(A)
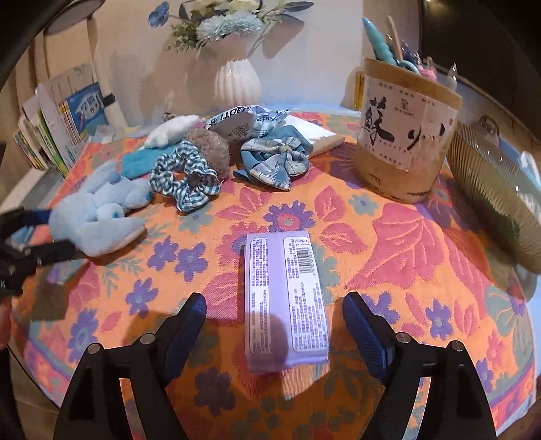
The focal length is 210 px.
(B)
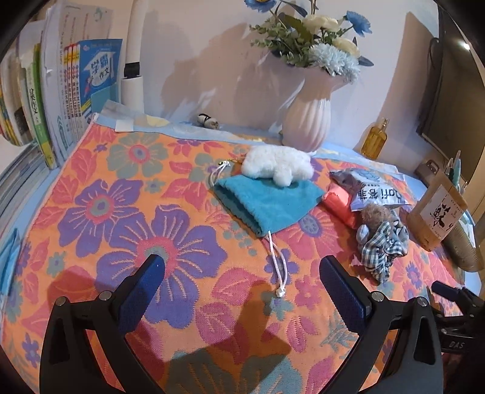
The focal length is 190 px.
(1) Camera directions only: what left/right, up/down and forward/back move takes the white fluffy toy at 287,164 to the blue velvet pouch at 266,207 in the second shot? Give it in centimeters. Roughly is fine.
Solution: left 3 centimetres, down 5 centimetres, back 3 centimetres
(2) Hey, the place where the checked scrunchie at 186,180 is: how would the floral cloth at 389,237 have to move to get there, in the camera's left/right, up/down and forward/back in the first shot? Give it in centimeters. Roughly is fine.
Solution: left 17 centimetres, up 5 centimetres, forward 3 centimetres
